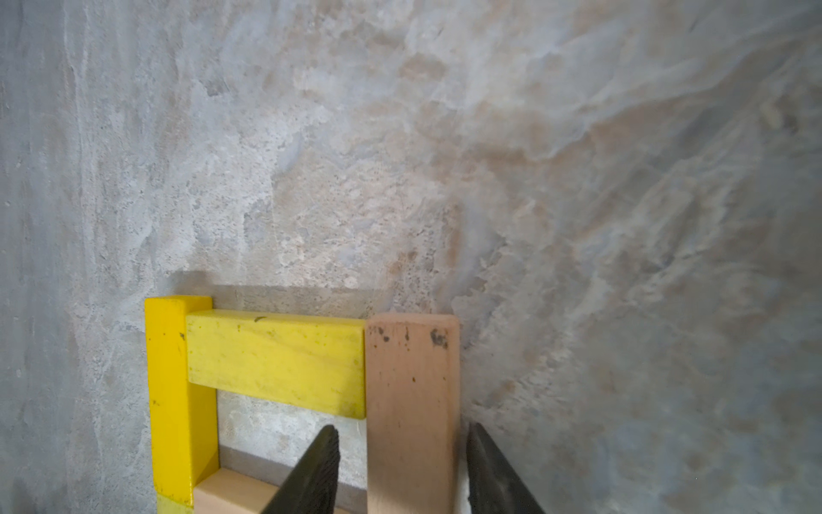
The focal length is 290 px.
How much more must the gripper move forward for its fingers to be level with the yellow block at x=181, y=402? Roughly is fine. around 30 mm
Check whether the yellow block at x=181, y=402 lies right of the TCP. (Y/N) N
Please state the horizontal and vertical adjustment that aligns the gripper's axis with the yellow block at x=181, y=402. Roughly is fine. left 101 mm / down 21 mm
